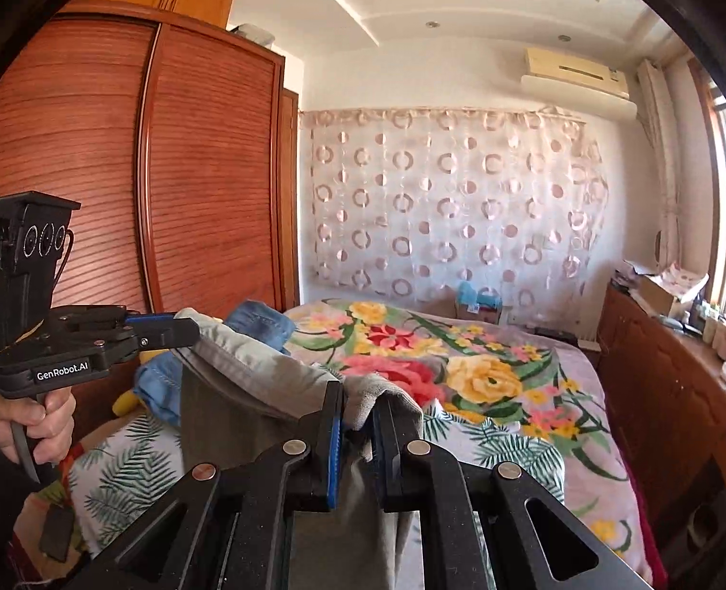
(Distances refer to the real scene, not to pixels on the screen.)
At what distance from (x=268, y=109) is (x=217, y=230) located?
2.108 ft

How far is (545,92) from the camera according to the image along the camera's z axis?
1.436m

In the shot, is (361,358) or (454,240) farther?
(454,240)

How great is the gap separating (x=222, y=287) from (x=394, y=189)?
1.500 m

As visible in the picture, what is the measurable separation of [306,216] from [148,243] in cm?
178.6

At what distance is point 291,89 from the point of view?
2.049 meters

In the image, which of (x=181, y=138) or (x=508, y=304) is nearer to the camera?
(x=181, y=138)

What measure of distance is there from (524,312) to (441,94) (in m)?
1.715

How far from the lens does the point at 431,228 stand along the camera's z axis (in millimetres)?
2155

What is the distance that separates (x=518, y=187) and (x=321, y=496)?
2.238 metres

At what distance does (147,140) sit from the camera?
69.3cm

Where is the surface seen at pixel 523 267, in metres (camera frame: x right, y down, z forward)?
(1.139, -0.214, 1.969)

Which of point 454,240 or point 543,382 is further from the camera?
point 454,240

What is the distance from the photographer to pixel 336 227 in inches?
95.20

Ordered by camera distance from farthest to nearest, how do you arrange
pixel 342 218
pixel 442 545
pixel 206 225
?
pixel 342 218 → pixel 206 225 → pixel 442 545

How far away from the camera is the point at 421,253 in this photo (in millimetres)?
2223

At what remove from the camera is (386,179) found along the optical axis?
2172 mm

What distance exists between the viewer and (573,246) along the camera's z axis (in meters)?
1.775

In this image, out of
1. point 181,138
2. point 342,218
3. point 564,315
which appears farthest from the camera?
point 342,218

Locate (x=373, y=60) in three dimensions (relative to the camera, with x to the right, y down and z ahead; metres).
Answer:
(0.101, -1.912, 1.945)

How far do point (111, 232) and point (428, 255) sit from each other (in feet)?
6.466

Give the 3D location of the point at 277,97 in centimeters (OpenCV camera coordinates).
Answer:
(-40.0, -96.3, 121.5)

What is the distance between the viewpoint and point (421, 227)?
217.5cm
